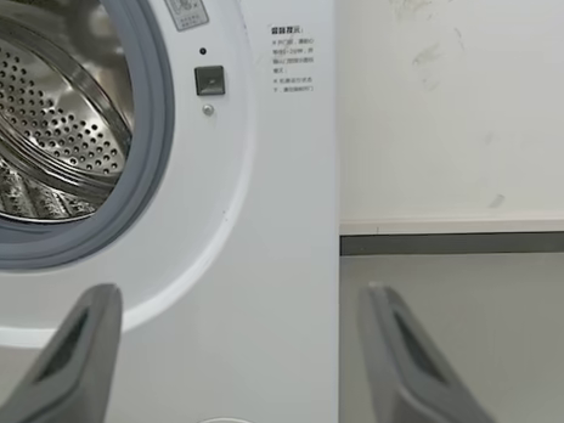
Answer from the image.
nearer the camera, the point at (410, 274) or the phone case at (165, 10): Phone case not found.
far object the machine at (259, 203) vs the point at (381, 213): The point at (381, 213).
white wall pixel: (548, 21)
